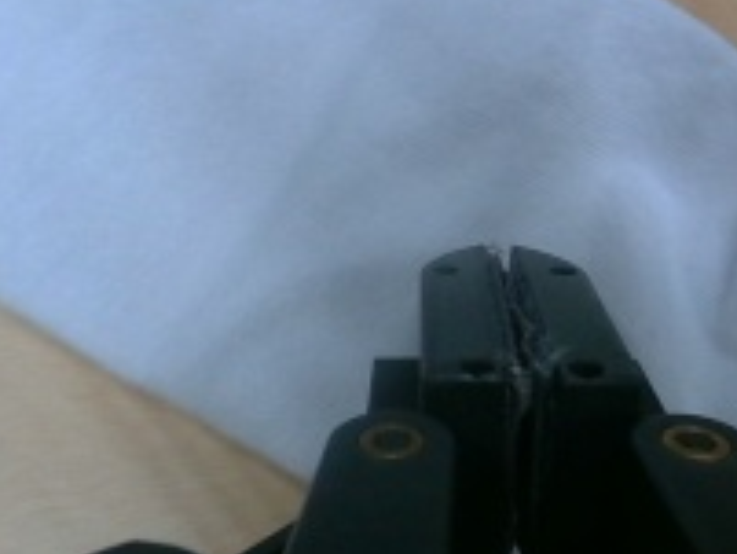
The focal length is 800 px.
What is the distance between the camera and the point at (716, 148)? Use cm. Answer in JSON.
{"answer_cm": 10.3}

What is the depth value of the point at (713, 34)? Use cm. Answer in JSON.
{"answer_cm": 11.8}

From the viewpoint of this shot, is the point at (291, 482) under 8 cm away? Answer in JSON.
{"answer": false}

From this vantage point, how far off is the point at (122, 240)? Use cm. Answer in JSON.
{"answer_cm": 11.2}

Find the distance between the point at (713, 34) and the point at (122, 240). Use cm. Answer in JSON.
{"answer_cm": 9.2}

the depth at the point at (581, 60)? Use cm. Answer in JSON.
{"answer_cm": 10.2}

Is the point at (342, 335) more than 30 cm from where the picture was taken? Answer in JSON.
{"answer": false}

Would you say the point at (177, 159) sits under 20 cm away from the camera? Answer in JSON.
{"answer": true}

